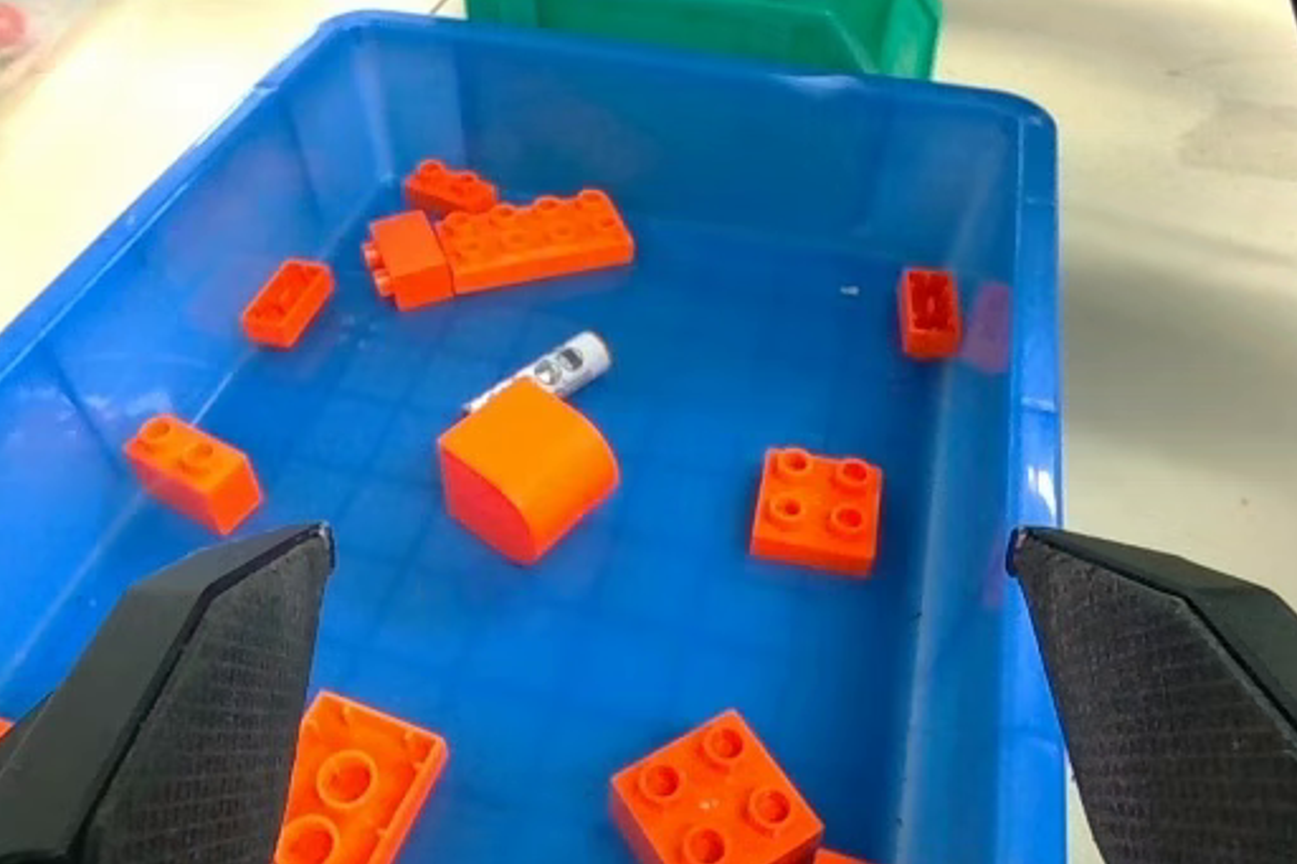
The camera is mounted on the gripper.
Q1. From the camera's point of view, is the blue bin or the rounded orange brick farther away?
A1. the rounded orange brick

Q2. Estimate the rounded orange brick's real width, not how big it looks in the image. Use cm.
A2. about 4cm

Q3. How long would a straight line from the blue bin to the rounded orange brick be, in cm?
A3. about 11cm

